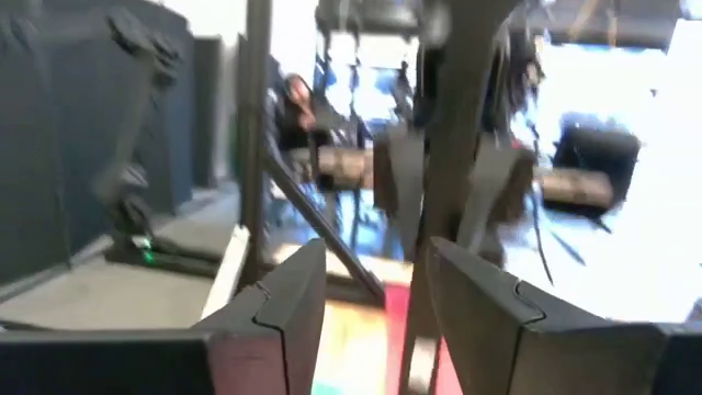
<question>please estimate depth for the spot at (591, 23)</question>
<answer>3.19 m</answer>
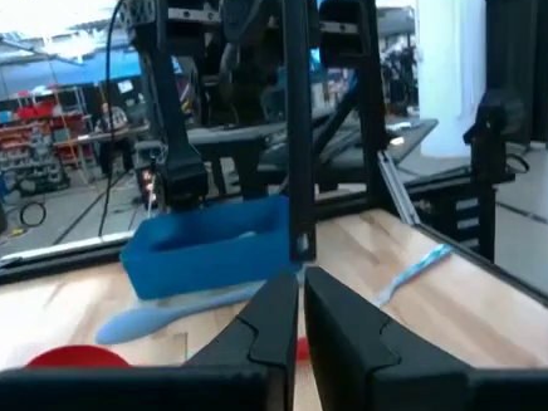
<question>please estimate depth for the spot at (195, 347)</question>
<answer>0.43 m</answer>
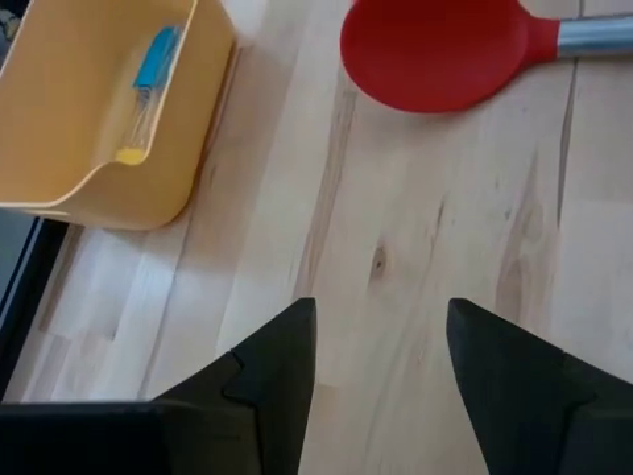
<question>please estimate depth for the spot at (45, 133)</question>
<answer>0.34 m</answer>
